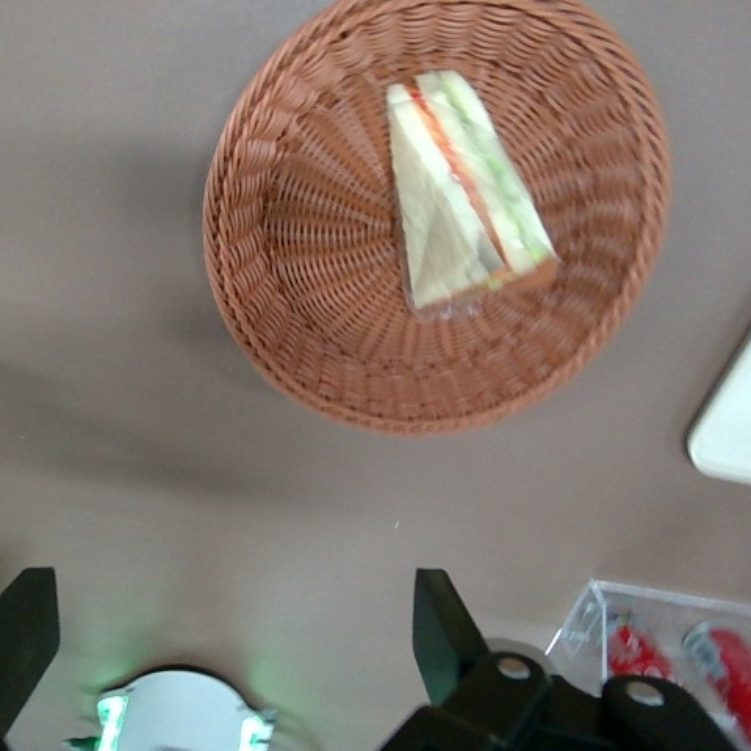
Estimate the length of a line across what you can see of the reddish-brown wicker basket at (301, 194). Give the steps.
Real size ≈ 29.1 cm
Opposite edges: (204, 217), (665, 217)
Apparent size = 665 - 204 = 461 px
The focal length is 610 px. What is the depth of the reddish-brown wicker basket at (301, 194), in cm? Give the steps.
Distance from the camera = focal length × real size / apparent size = 610 × 29.1 / 461 = 38.5 cm
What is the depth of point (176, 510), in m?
0.570
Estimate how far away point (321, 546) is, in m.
0.585
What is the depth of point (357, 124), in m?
0.399
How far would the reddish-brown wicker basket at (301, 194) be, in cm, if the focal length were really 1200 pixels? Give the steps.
Distance from the camera = focal length × real size / apparent size = 1200 × 29.1 / 461 = 75.7 cm
